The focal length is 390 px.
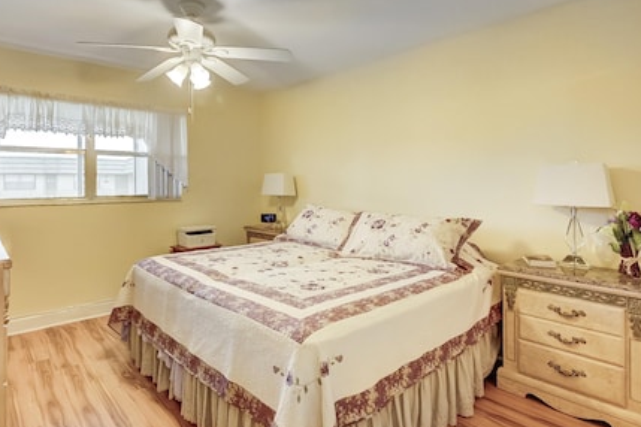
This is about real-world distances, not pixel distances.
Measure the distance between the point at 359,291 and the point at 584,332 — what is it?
4.11 feet

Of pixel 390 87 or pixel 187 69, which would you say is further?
pixel 390 87

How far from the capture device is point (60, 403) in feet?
7.36

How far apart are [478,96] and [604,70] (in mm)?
756

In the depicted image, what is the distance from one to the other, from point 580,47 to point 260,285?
8.16ft

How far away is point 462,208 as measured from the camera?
3.16 m

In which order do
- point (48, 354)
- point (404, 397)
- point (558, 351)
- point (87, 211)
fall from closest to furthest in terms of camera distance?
1. point (404, 397)
2. point (558, 351)
3. point (48, 354)
4. point (87, 211)

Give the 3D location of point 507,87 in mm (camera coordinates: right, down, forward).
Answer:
(1333, -925, 2873)

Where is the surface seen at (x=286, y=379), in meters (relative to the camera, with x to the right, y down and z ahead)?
(-0.14, 0.62, 1.52)

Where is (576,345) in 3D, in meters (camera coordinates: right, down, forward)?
(1.38, 0.71, 2.33)

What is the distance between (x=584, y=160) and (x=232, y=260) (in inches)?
93.4

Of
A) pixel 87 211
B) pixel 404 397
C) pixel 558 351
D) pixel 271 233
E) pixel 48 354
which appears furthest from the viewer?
pixel 271 233

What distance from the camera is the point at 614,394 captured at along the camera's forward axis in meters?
2.22

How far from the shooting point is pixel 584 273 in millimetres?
2371

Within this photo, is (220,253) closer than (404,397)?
No

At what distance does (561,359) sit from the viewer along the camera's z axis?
7.79 ft

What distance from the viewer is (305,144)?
4.36m

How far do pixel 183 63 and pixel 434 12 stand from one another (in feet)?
5.65

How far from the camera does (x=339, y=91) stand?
156 inches

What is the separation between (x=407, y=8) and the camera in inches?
99.6

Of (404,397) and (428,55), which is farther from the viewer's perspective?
(428,55)

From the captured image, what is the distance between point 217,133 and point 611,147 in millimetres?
3558

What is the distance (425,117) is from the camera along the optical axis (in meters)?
3.33
